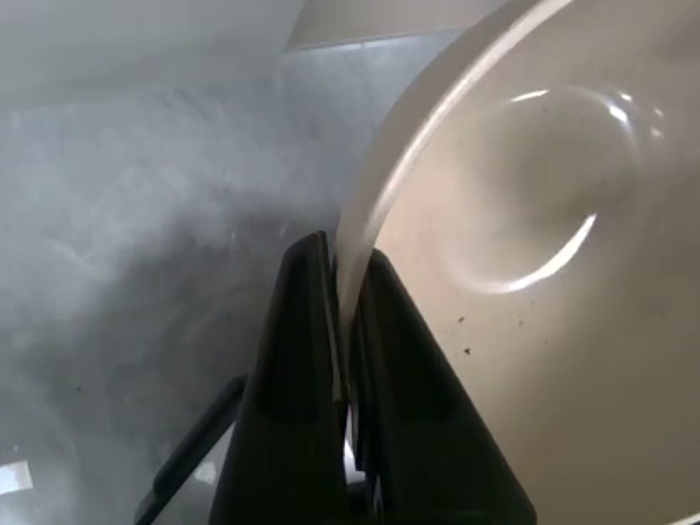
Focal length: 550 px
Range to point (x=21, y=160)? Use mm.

581 millimetres

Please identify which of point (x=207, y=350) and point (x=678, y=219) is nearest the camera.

point (x=678, y=219)

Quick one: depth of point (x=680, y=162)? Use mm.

146 millimetres

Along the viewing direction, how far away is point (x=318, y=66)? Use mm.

645 millimetres

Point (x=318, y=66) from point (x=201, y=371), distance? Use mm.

392 millimetres

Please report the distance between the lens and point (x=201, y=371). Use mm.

666 millimetres

